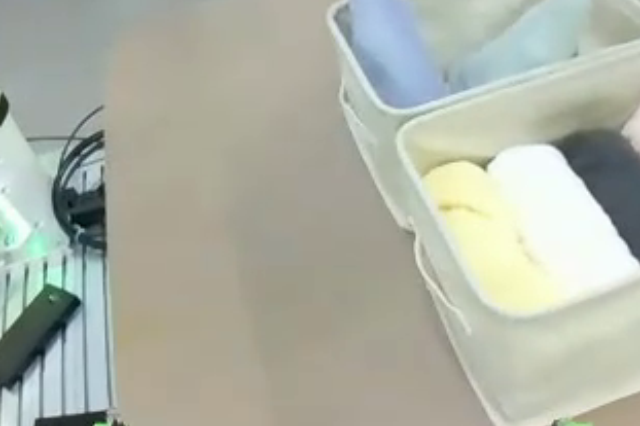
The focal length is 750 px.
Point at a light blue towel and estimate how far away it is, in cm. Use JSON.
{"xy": [387, 42], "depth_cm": 69.3}
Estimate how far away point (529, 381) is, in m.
0.482
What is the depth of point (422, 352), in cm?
60.0
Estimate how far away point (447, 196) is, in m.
0.587
